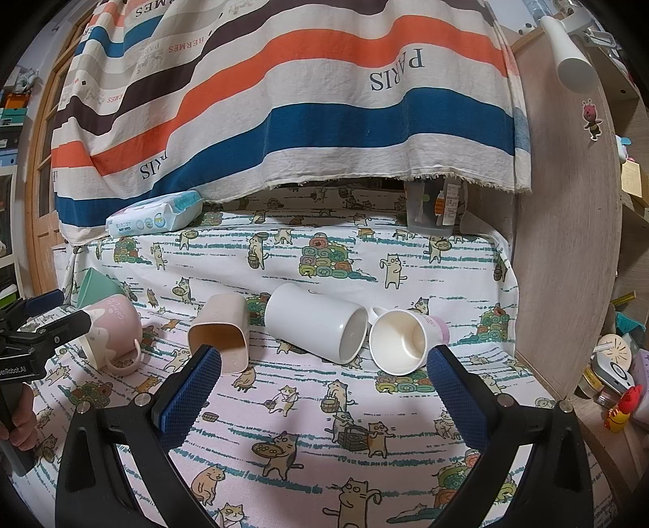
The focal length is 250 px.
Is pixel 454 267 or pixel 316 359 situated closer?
pixel 316 359

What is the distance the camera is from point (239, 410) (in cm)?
20.8

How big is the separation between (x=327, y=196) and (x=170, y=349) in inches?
15.47

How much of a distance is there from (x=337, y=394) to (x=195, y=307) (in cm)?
29.2

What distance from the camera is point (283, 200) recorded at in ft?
1.611

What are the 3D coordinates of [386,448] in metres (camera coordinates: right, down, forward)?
(0.053, 0.148, 0.171)

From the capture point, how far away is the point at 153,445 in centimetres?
4.3

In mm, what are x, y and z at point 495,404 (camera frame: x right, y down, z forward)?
(55, 42, 58)

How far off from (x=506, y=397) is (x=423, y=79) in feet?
1.073

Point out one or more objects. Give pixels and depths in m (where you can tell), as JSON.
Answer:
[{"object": "beige cup", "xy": [221, 329]}, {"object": "clear container", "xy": [432, 211]}, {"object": "wooden panel", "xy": [568, 244]}, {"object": "small white cup", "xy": [402, 341], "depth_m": 0.310}, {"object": "white mug", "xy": [316, 321], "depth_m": 0.278}]

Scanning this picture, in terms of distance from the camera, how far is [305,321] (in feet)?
0.937

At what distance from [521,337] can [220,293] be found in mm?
481

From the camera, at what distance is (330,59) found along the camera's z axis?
25.8cm

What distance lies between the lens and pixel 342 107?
11.37 inches

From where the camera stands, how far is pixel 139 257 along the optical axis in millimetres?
378

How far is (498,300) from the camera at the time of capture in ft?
1.137

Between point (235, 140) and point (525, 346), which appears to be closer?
point (525, 346)

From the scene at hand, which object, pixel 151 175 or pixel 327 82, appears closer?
pixel 327 82
